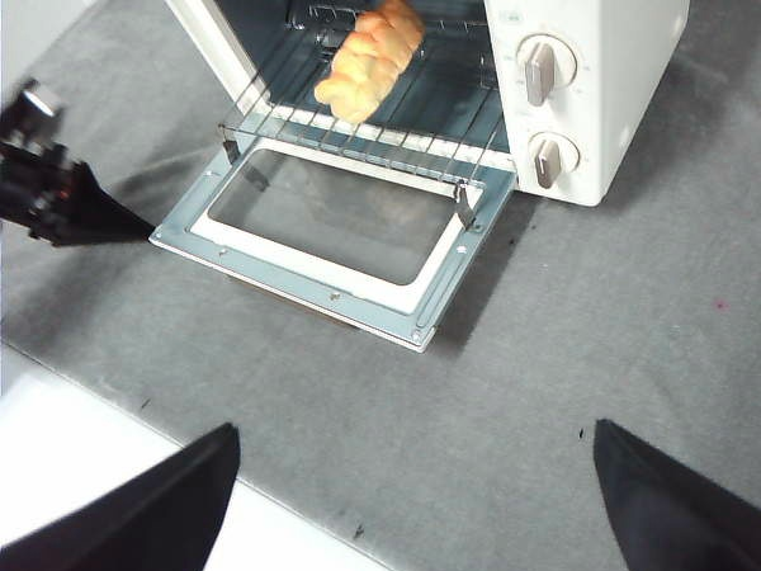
How far laterally do the gripper fingers have to travel to be aligned with the bread at pixel [376, 51]? Estimate: 0.032 m to the left.
Quick check: fingertips to the oven, along the approach axis, how far? The oven: 0.417 m.
The bread at pixel [376, 51] is how far from the camera? The camera is 0.453 m from the bread at pixel [376, 51].
